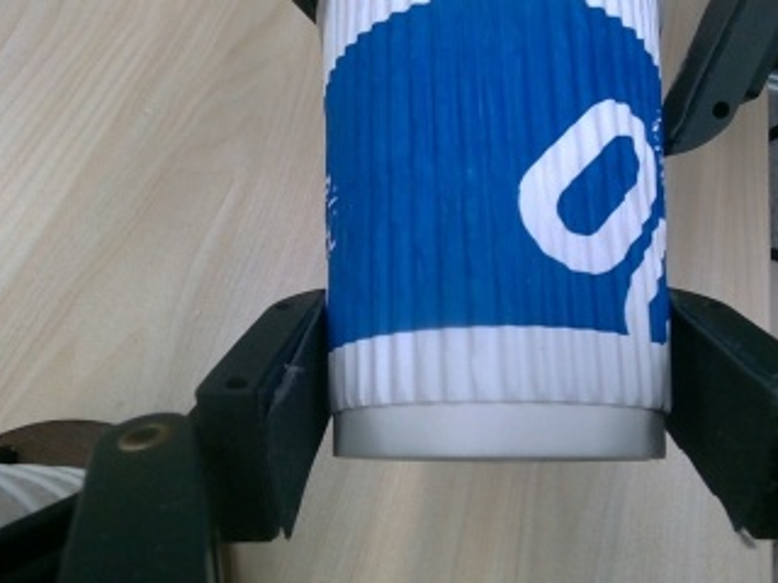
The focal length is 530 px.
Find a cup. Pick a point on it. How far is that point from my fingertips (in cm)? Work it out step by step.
Where the fingertips would meet: at (488, 326), depth ≈ 11.4 cm
Cup: at (497, 285), depth ≈ 6.7 cm
Forward = object depth - fingertip depth = 6.7 - 11.4 = -4.7 cm
Right of the fingertips ≈ -0.3 cm
Down from the fingertips ≈ -0.8 cm
Distance = sqrt(forward^2 + right^2 + down^2) = sqrt((-4.7)^2 + (-0.3)^2 + (-0.8)^2) = 4.8 cm
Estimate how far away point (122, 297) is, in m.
0.20
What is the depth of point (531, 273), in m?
0.07
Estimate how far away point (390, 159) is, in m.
0.07
